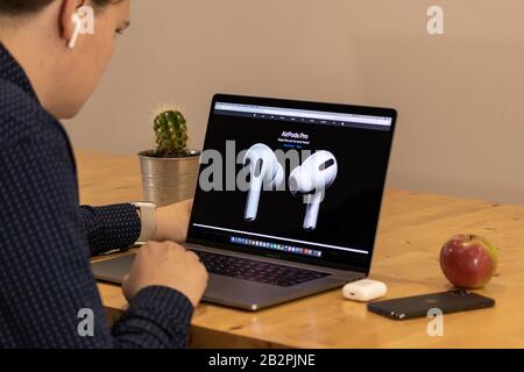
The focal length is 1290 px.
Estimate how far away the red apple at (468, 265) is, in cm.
170.7
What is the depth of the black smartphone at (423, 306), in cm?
162.3
